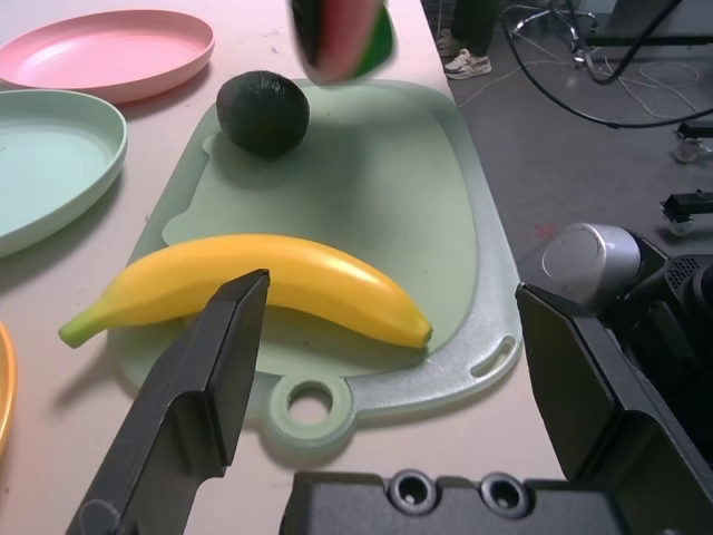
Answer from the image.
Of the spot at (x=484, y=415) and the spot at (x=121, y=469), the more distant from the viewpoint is the spot at (x=484, y=415).
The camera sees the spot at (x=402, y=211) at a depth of 26.4cm.
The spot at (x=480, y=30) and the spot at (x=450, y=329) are 238.1cm apart.
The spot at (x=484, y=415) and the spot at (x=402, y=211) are 13.0cm apart.
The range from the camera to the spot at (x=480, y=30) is 216.7cm.
